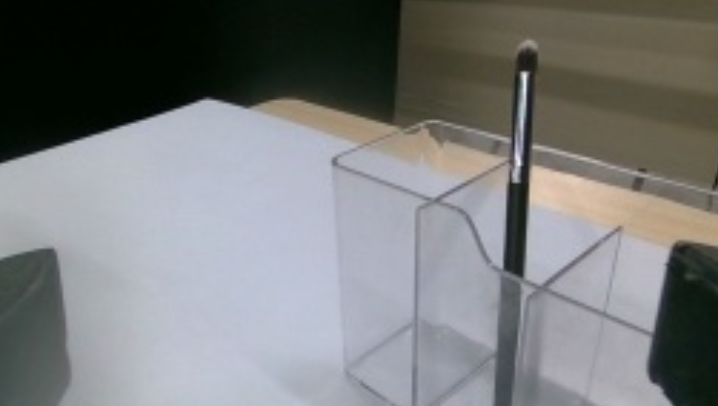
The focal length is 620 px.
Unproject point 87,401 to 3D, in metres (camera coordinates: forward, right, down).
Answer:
(0.256, -0.118, 0.086)

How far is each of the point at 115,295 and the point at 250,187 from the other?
0.471 ft

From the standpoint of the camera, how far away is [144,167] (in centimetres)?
48.7

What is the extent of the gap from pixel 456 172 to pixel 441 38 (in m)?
1.51

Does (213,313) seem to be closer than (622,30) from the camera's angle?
Yes

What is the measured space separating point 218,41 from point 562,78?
0.85 m

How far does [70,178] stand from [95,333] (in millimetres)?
213

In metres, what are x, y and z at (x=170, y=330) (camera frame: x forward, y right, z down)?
(0.300, -0.094, 0.063)

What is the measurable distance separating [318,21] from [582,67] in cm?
64.0

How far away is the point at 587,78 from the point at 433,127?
135.7 cm

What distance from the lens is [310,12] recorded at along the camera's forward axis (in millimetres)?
1223

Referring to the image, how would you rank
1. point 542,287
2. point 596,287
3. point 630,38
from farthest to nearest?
point 630,38, point 596,287, point 542,287

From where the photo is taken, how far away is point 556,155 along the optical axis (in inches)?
8.88

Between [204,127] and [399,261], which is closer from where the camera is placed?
[399,261]

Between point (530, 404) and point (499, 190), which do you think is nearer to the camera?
point (530, 404)

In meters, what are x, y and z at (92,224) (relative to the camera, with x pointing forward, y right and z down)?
(0.401, -0.178, 0.014)

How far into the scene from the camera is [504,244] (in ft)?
0.74

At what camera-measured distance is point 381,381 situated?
0.826 feet

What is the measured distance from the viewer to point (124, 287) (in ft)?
1.09

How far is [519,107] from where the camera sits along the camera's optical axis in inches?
9.02

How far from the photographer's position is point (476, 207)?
0.740 feet

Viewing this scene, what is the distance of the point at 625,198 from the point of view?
0.21 meters

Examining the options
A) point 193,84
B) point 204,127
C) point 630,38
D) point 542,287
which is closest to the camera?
point 542,287
